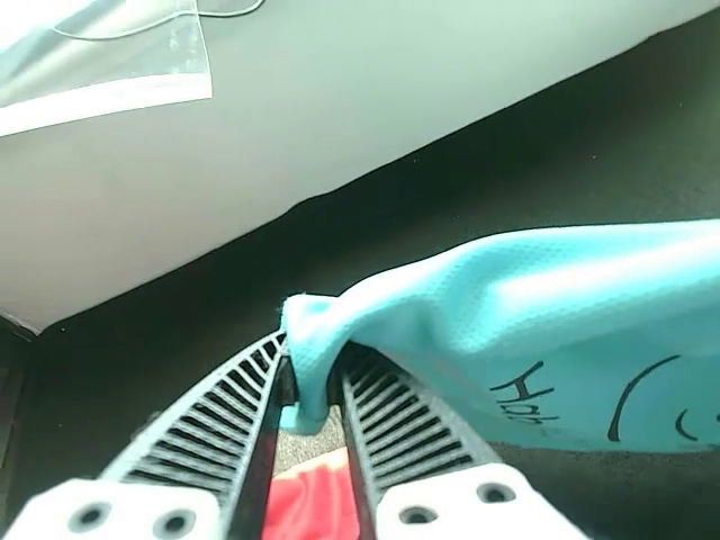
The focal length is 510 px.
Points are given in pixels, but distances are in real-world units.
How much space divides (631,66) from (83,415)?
74.1 cm

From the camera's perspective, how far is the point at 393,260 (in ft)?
1.792

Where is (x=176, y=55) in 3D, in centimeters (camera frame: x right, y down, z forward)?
(-14.7, -17.7, 44.0)

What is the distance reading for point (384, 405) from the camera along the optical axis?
0.340ft

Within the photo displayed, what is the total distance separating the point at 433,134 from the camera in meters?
0.588

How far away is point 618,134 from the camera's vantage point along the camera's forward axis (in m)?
0.528

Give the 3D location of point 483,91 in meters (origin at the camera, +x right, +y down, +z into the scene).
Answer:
(0.148, -0.187, 0.560)

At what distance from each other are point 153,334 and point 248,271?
0.456 feet

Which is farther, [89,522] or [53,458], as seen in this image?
[53,458]

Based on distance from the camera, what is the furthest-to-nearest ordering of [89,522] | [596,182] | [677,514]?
[596,182] > [677,514] > [89,522]

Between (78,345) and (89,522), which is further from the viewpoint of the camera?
(78,345)

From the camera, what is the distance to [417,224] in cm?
56.4

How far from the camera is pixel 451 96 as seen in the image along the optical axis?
556mm

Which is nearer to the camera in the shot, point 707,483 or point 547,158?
point 707,483

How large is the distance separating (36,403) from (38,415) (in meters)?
0.022

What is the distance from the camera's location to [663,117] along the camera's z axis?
51.7 centimetres

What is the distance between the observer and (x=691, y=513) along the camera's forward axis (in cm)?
31.6

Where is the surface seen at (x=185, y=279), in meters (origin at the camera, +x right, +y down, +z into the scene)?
(-0.213, 0.022, 0.671)

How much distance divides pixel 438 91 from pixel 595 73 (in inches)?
7.80

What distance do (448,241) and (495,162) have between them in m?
0.116

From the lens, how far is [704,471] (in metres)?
0.325

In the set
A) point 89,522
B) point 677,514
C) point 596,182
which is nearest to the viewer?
point 89,522

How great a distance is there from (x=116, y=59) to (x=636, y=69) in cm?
53.7
